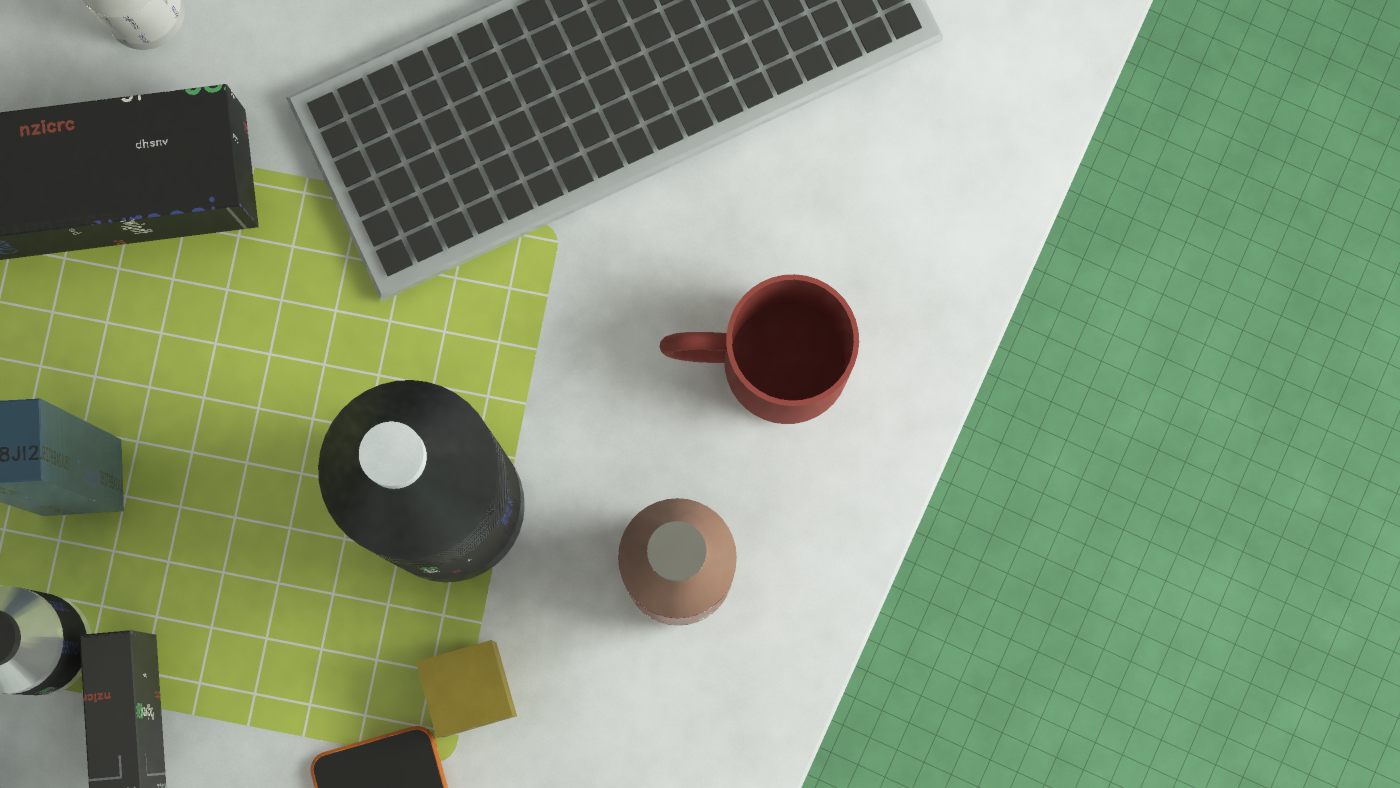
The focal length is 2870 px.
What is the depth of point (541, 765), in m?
1.62
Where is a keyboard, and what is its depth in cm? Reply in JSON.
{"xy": [567, 110], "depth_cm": 165.0}
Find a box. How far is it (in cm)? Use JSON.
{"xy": [57, 461], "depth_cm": 147.1}
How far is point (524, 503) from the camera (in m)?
1.64
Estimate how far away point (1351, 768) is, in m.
2.31
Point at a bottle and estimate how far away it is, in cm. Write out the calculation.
Position in the image: (677, 561)
Edge pixels: (651, 505), (706, 616)
Apparent size = √((706 - 651)² + (616 - 505)²) = 124 px
Real size ≈ 6.5 cm
Distance = focal length × real size / apparent size = 2870 × 6.5 / 124 = 150.4 cm
